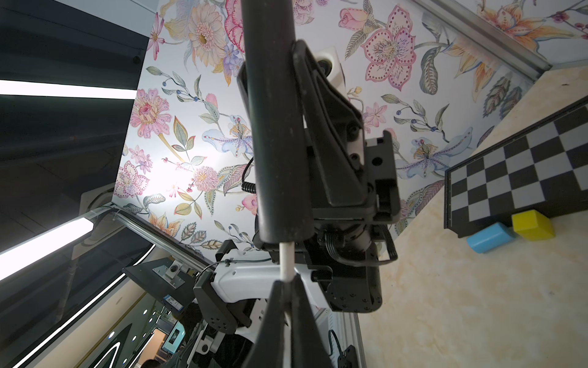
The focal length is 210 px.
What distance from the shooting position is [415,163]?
60.1 cm

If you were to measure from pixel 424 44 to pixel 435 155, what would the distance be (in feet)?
0.897

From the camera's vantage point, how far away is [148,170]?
74.9 cm

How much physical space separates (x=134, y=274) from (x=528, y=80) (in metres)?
1.207

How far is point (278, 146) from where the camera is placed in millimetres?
77

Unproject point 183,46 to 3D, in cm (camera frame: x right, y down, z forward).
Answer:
(-30.7, -35.8, 60.7)

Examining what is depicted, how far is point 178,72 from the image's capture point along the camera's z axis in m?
0.631

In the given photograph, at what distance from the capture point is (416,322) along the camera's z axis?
1.388ft

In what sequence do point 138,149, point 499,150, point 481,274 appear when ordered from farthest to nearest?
point 138,149
point 499,150
point 481,274

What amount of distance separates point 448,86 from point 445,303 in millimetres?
478

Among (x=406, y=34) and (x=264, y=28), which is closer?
(x=264, y=28)

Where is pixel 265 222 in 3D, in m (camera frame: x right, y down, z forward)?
(-0.008, 0.016, 0.079)

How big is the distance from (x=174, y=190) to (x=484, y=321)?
0.859m

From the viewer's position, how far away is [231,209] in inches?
29.38

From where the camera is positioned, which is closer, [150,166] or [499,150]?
[499,150]

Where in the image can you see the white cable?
[285, 259]

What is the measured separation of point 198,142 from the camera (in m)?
0.689

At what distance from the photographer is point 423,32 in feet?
1.667
